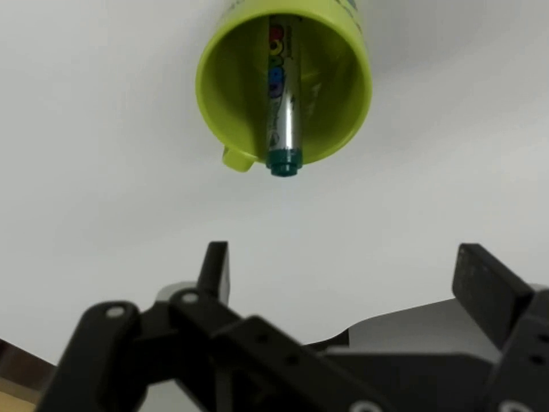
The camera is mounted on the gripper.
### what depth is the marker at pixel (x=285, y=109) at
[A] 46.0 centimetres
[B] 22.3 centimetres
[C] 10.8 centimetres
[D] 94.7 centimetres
B

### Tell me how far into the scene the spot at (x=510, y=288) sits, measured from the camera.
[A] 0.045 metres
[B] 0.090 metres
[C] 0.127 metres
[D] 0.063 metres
C

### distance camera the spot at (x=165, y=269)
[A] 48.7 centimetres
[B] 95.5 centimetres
A

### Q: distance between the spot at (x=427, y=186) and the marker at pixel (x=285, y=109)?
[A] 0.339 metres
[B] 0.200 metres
B

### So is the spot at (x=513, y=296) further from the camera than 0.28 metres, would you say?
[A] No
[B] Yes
A

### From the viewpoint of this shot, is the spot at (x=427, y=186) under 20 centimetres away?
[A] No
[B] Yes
A

